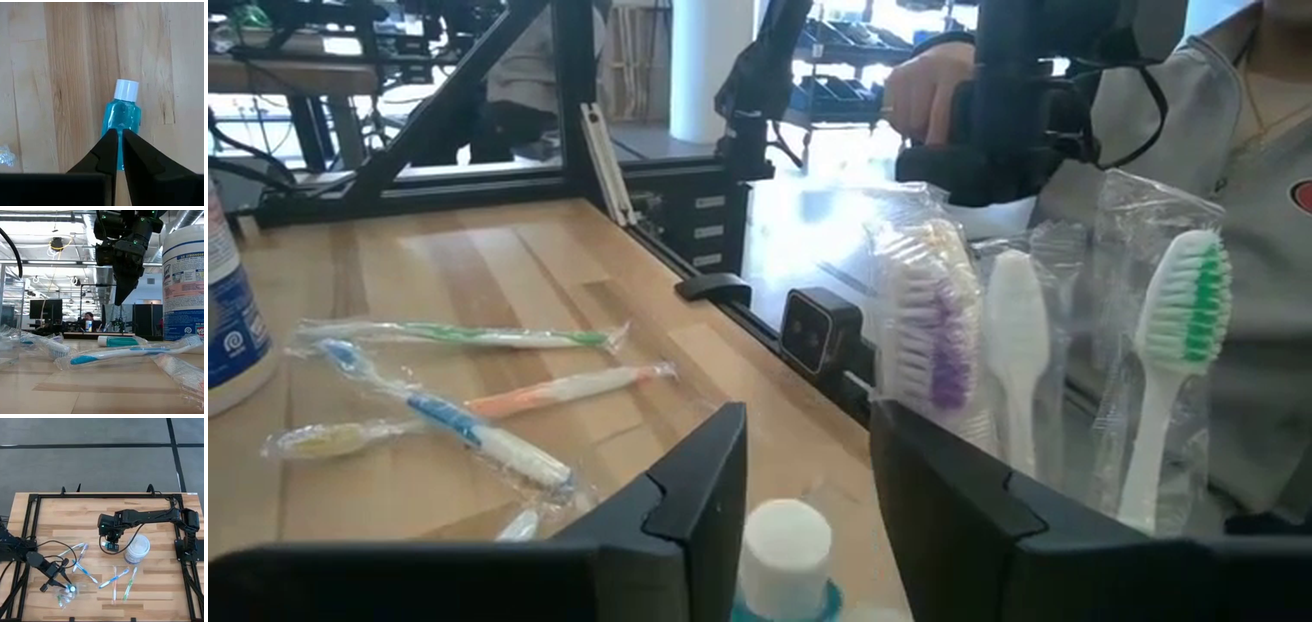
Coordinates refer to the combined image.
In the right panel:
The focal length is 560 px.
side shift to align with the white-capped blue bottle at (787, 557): left: 0.4 centimeters
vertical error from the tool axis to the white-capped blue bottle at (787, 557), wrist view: down: 4.7 centimeters
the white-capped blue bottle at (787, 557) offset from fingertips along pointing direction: 1.2 centimeters
